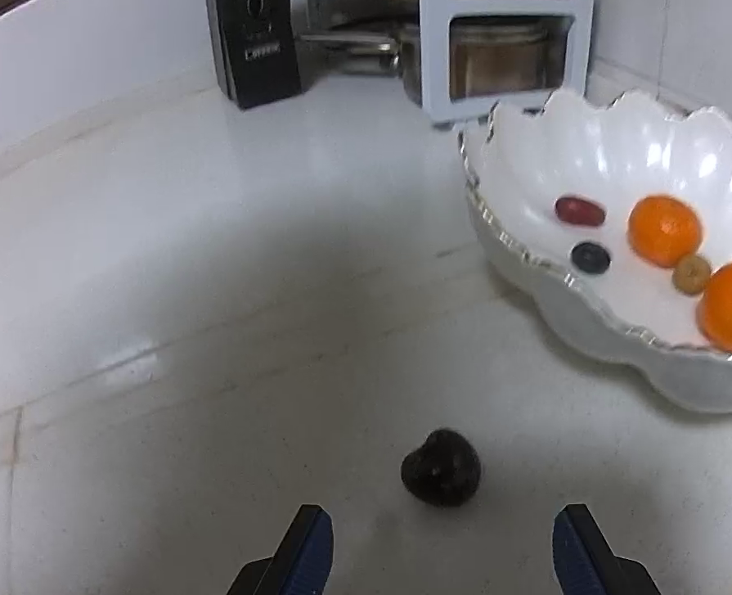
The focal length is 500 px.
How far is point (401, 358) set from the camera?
0.777ft

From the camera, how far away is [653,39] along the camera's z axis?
37.9 cm

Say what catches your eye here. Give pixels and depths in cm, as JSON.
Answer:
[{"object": "white scalloped bowl", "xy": [608, 327], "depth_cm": 15.8}, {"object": "knife block", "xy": [252, 29], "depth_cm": 53.0}]

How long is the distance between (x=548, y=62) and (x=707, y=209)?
0.240m

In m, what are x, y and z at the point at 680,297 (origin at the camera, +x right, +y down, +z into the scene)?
(0.169, -0.005, 0.237)

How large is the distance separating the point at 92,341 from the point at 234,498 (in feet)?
0.520

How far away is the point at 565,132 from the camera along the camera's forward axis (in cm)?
31.4

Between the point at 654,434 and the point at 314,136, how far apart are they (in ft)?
1.317

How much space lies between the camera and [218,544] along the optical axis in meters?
0.173

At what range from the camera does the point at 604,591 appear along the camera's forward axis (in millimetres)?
70

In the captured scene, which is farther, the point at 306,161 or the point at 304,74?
the point at 304,74

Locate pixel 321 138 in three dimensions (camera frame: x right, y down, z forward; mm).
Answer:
(-46, -152, 467)

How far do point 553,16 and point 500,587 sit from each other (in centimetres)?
48.2

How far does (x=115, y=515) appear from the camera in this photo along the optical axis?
0.187 meters

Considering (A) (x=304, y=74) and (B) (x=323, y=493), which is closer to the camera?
(B) (x=323, y=493)

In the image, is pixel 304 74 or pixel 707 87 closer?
pixel 707 87

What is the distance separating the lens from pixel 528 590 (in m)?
0.144

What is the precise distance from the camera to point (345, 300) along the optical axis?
0.899 ft
